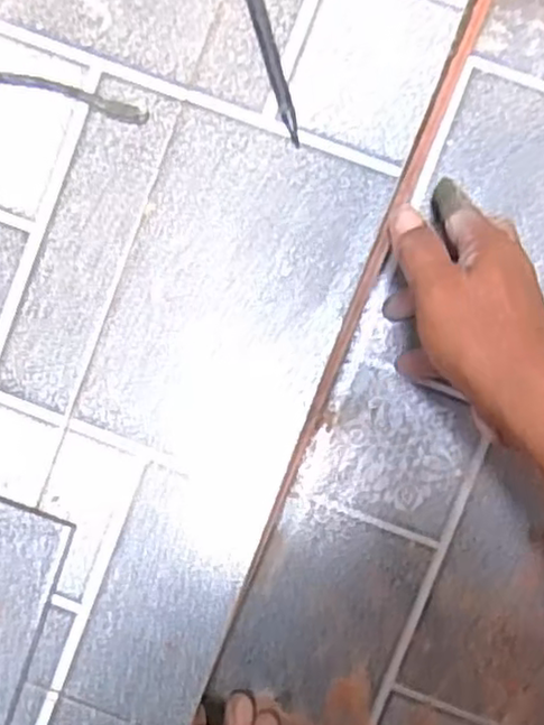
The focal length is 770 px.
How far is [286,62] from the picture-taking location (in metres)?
0.458

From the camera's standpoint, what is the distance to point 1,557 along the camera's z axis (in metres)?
0.443

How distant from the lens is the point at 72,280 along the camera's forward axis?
1.514 ft

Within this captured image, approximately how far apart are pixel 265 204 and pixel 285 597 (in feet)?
0.842

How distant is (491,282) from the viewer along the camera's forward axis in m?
0.385

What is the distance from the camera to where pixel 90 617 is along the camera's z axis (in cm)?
44.7

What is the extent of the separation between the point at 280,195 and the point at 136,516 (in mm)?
203

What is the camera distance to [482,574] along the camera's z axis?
1.642ft

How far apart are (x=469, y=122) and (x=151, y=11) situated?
20.5 cm

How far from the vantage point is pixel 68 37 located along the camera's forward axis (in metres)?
0.470

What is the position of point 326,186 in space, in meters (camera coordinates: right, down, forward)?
(0.032, -0.099, 0.451)

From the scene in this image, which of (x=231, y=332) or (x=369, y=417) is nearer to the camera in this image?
(x=231, y=332)

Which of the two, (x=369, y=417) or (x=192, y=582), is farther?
(x=369, y=417)

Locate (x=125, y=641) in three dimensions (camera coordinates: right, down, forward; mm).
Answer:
(-87, 165, 443)

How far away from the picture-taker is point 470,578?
501mm

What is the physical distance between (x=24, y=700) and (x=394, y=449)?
276 millimetres

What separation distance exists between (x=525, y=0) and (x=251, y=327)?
276 millimetres

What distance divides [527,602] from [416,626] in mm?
75

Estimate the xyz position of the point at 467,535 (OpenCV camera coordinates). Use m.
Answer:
(0.130, 0.115, 0.503)

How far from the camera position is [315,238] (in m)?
0.449
